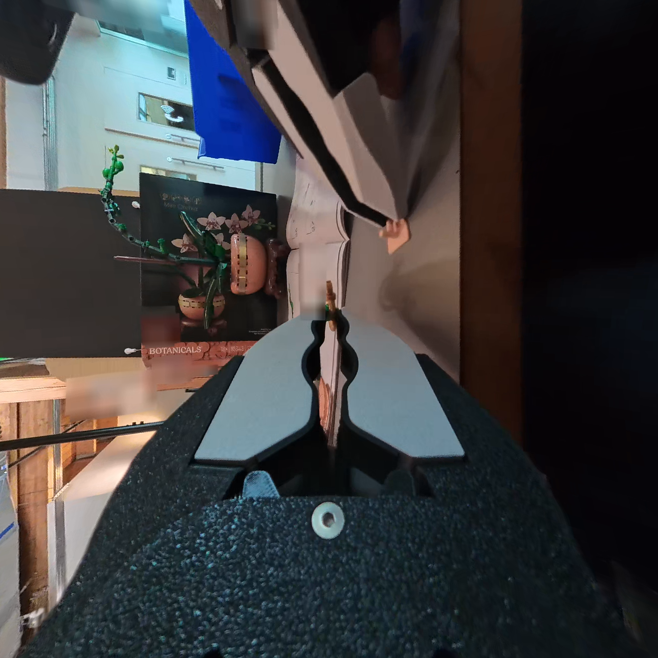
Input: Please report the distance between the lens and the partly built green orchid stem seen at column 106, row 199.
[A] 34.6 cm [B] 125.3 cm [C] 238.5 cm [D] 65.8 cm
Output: A
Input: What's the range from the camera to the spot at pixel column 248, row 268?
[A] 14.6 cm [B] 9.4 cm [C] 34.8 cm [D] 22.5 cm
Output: C
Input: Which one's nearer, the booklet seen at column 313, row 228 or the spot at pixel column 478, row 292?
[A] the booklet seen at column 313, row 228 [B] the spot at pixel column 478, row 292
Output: B
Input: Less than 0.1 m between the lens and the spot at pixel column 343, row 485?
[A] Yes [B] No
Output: B
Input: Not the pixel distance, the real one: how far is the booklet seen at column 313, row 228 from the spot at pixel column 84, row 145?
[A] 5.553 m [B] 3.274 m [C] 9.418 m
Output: A
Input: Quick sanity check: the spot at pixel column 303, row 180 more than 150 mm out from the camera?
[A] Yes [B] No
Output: A
